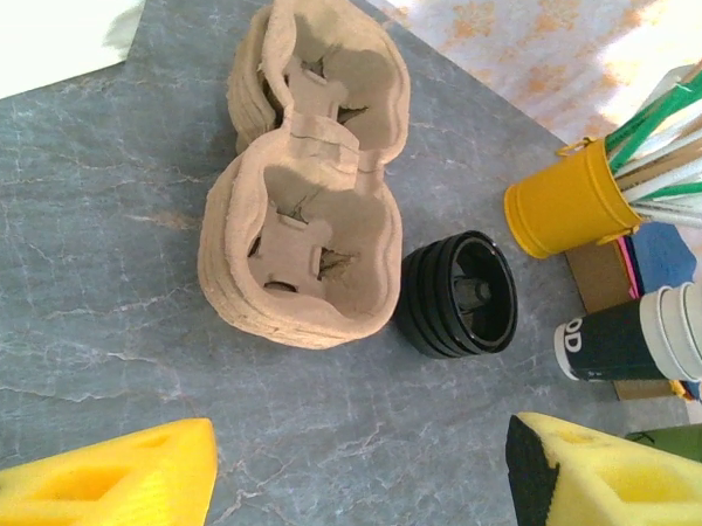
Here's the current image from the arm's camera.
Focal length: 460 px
(1) How much more depth does the spot at pixel [155, 103] have than the spot at pixel [103, 275]? Roughly is fine.
Solution: approx. 50 millimetres
(2) The spot at pixel [676, 464] is how far from the camera? Roughly is fine.
Solution: approx. 67 millimetres
(3) What's the distance from my viewpoint to the spot at pixel [521, 45]? Roughly is fine.
Solution: approx. 559 millimetres
(4) camera to the spot at pixel [446, 261] distance pls
Roughly is fine.
Solution: approx. 311 millimetres
(5) Determine the distance from the spot at pixel [346, 81] to the spot at pixel [155, 103]. Roughly is fine.
Solution: approx. 129 millimetres
(6) Say the depth of the spot at pixel [346, 81]. Roughly is fine.
Solution: approx. 326 millimetres
(7) Along the viewing direction, how far away is the spot at pixel [159, 48]? Roughly is fine.
Solution: approx. 310 millimetres
